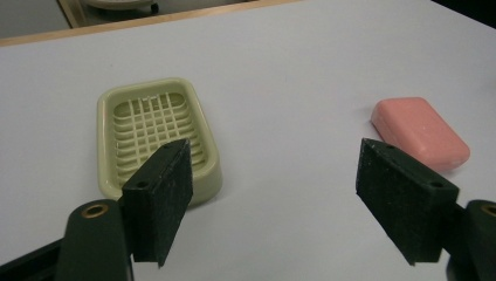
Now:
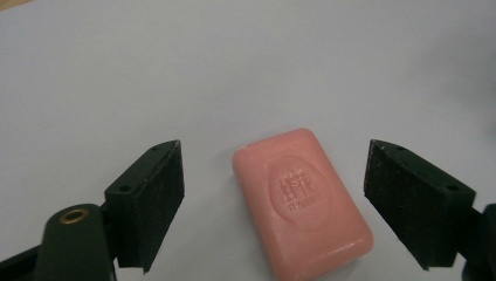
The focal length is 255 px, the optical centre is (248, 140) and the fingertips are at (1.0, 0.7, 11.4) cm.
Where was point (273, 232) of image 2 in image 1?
[411, 138]
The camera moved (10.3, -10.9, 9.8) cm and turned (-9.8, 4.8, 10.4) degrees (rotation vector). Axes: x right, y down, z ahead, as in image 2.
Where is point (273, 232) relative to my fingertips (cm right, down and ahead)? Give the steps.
Same point in image 1: (411, 138)
Lens distortion: small
Corrected for the turn = (411, 138) rotated by (9.8, -4.8, -10.4) degrees = (379, 68)
Parallax in y = 68 - 232 = -164 px
Pixels from centre = 68 - 140 = -72 px
Depth = (focal length × move down - pixels from centre × move ahead) / parallax = (255 × (-10.9) - (-72) × 9.8) / (-164) = (-2779.5 - (-705.6)) / (-164) = -2073.9 / (-164) = 12.6 cm
Right of the camera = (x - centre x) × depth / focal length = (273 - 248) × 12.6 / 255 = 1.2 cm
Down from the camera = (y - centre y) × depth / focal length = (232 - 140) × 12.6 / 255 = 4.5 cm
From the fingertips = (right, down, depth) - fingertips = (1.2, 4.5, 12.6) - (1.0, 0.7, 11.4) = (0.2, 3.8, 1.2) cm
Between the fingers? no
